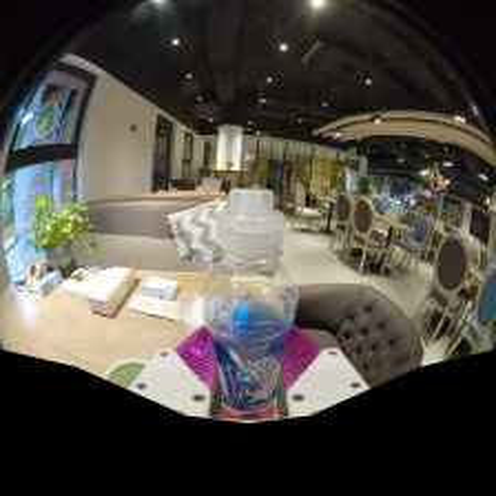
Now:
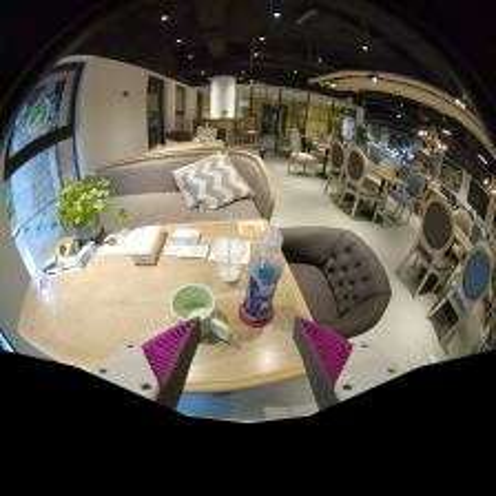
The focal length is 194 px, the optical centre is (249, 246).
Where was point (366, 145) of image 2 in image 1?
[369, 196]
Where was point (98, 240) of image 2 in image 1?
[66, 271]
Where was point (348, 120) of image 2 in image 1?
[351, 173]
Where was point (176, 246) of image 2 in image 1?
[144, 299]
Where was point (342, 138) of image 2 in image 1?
[346, 191]
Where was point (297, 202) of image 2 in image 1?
[302, 259]
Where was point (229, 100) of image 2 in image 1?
[235, 152]
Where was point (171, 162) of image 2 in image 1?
[168, 205]
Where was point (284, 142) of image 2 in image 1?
[288, 198]
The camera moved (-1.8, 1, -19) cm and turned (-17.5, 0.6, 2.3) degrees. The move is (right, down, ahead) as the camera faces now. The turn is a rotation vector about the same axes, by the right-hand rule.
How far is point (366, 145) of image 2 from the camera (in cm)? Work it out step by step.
Match in image 1: (369, 196)
Lens distortion: too large to triangulate
Depth ≈ 491.7 cm
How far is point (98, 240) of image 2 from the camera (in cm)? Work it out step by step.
Match in image 1: (66, 271)
Lens distortion: too large to triangulate
Depth ≈ 63.3 cm
